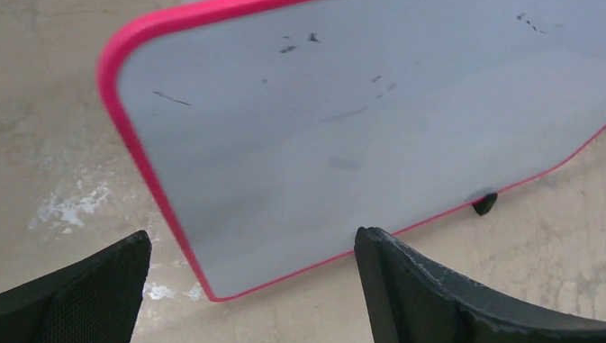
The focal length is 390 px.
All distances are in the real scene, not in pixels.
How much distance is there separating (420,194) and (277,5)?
0.232 metres

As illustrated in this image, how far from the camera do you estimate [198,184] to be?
186 millimetres

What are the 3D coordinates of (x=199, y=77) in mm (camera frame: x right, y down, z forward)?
(-37, -33, 135)

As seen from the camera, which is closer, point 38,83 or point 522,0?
point 522,0

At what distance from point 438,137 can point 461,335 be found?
0.636ft

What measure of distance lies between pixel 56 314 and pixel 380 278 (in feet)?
0.285

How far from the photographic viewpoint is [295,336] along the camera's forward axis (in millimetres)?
373

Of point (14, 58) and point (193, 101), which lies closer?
point (193, 101)

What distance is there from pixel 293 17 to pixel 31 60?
39.6 centimetres

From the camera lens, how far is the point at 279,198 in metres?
0.227

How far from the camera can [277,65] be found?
0.146 meters

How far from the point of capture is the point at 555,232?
46.3cm

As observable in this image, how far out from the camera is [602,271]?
18.15 inches

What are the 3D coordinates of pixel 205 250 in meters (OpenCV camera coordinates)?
(-0.063, 0.051, 0.246)

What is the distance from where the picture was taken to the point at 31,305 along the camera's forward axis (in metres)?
0.071

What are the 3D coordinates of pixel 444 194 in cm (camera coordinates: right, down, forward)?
(12.4, 2.0, 34.7)

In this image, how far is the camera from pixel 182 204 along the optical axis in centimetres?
19.5

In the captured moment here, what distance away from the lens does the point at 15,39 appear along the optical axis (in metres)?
0.398

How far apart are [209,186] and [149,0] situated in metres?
0.352

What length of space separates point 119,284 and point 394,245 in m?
0.083

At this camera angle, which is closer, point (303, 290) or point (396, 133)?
point (396, 133)

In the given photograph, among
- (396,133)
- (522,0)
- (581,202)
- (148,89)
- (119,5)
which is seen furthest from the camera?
(581,202)

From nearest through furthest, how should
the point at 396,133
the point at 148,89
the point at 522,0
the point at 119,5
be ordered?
the point at 148,89, the point at 522,0, the point at 396,133, the point at 119,5
